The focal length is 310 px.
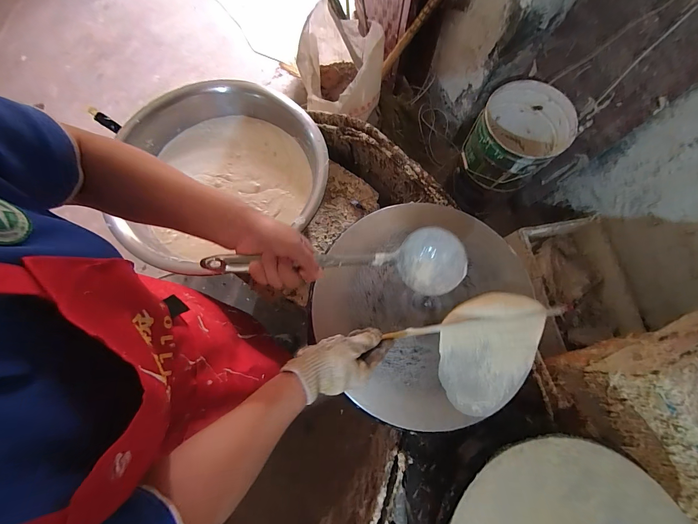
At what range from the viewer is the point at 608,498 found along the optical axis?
0.448 meters

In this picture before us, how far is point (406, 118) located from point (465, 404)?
1.269 m

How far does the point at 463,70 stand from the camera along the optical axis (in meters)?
1.383

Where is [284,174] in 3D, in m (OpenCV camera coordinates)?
(-0.172, -0.235, 0.820)

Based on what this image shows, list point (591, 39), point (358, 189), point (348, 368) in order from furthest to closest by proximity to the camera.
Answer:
point (591, 39)
point (358, 189)
point (348, 368)

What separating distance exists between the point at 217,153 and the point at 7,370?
0.741 metres

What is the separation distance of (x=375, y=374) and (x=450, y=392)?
122 mm

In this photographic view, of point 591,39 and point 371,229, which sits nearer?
point 371,229

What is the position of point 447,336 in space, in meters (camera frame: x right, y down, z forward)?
(0.162, 0.123, 0.503)

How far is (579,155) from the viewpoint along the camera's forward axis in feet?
3.914

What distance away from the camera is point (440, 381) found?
0.494 metres

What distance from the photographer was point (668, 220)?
1040mm

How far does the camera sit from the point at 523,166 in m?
1.042

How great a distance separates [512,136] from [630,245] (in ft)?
2.066

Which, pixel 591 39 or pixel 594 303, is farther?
pixel 594 303

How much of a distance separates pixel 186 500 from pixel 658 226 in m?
1.523

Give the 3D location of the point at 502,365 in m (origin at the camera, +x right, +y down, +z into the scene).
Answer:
(0.252, 0.170, 0.501)

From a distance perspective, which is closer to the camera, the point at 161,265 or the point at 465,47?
the point at 161,265

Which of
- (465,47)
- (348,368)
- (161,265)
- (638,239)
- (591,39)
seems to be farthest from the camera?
(465,47)

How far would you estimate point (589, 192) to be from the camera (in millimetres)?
1277

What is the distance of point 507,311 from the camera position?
493 millimetres

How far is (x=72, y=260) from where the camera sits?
0.246 metres

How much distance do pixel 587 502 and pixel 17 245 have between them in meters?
0.724
